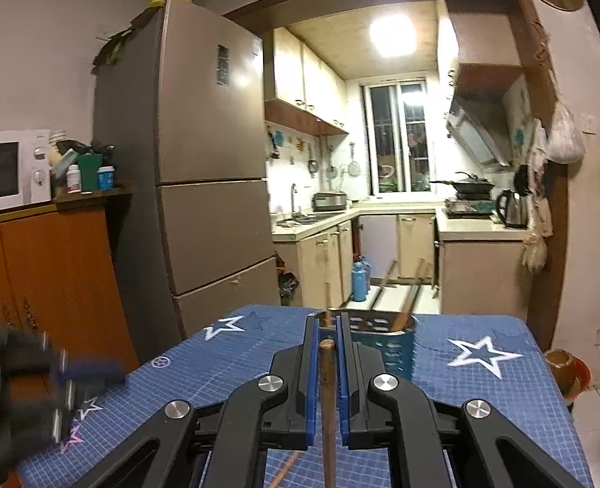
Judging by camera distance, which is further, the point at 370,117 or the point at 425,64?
the point at 370,117

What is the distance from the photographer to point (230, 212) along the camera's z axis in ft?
3.634

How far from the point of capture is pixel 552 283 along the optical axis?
1.012m

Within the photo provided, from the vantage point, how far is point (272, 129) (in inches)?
100.06

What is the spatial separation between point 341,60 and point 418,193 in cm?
169.7

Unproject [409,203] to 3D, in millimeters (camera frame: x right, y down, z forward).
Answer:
(1129, -423, 2980)

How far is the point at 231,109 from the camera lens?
1073 mm

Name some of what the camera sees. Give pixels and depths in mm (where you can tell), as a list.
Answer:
- blue star-patterned table mat [511, 405]: 318 mm
- blue perforated utensil holder [391, 349]: 356 mm
- fridge [208, 183]: 1001 mm
- orange cabinet [45, 272]
- wooden chopstick [327, 426]

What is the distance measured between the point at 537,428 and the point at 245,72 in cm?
141.6

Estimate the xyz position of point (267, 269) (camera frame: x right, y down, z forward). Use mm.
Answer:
(-143, 112, 1312)

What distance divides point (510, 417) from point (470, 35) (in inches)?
65.58

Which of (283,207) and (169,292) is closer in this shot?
(169,292)

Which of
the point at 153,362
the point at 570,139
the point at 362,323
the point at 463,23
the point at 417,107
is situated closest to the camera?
the point at 362,323

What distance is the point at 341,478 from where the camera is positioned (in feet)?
0.898

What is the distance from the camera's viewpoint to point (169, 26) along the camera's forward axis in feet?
2.495

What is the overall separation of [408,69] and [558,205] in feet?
8.359

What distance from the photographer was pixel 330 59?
8.478ft

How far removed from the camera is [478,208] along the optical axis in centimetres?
174.8
